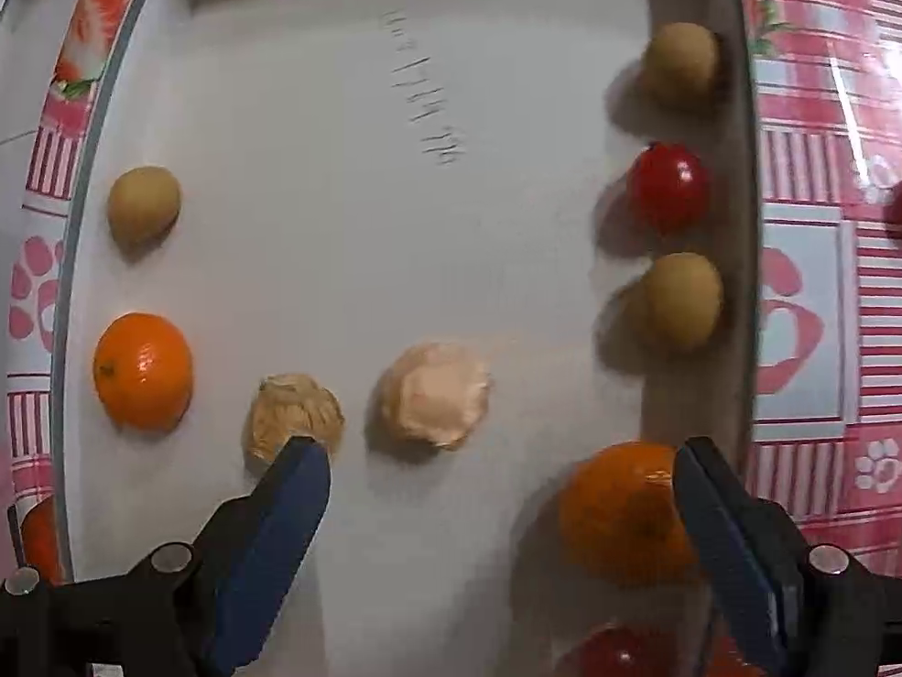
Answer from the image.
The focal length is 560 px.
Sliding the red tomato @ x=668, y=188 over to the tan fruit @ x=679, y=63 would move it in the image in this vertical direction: up.
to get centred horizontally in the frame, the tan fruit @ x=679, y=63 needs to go left.
